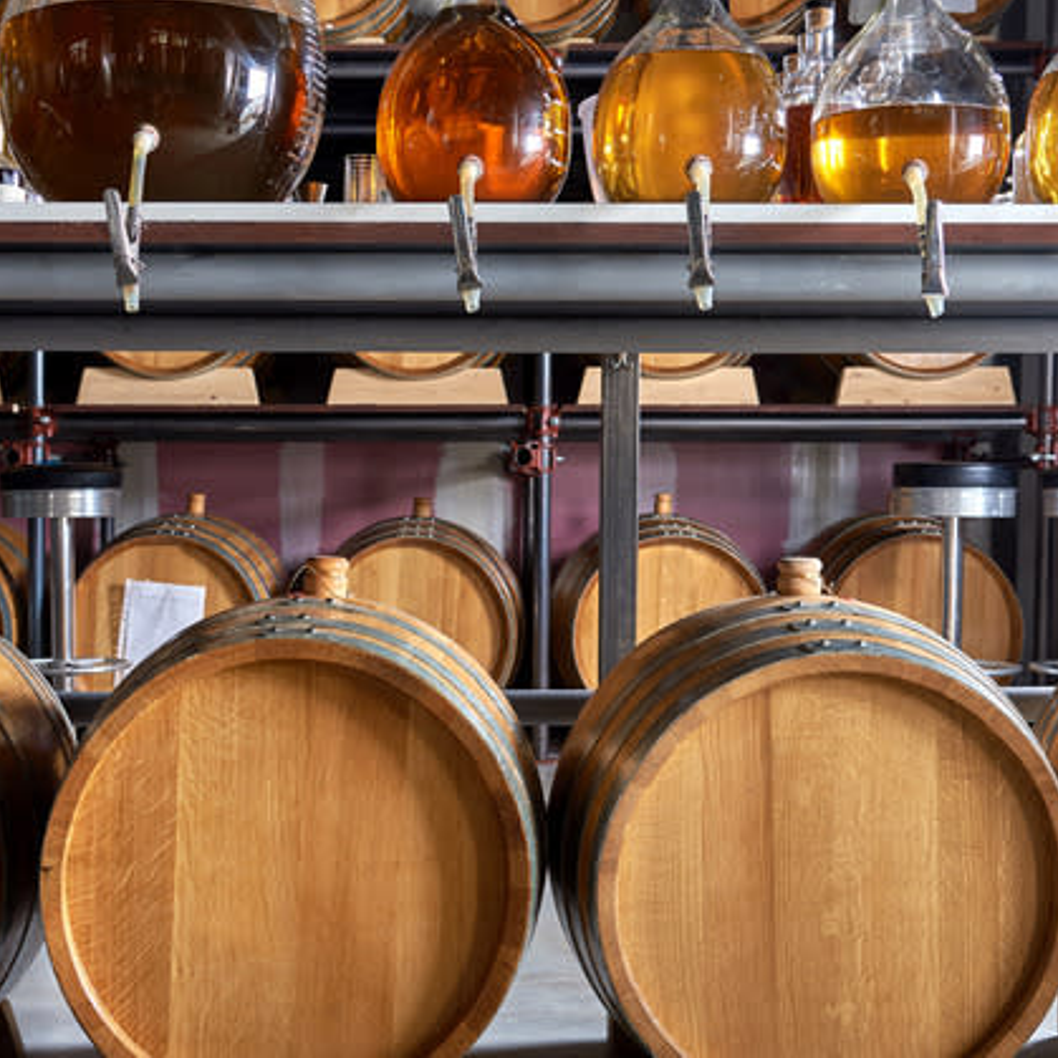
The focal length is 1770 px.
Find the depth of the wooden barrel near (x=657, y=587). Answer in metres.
Close to 4.846 metres.
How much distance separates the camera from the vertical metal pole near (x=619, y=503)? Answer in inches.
Roughly 90.7 inches from the viewpoint.
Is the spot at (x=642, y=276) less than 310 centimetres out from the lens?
Yes
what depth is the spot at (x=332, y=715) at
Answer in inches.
Maybe 69.6 inches.
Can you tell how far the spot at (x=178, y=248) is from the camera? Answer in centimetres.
That's 181.1 centimetres.
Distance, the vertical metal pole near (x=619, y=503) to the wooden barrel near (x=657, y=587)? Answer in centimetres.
Straight line: 255.8 centimetres.
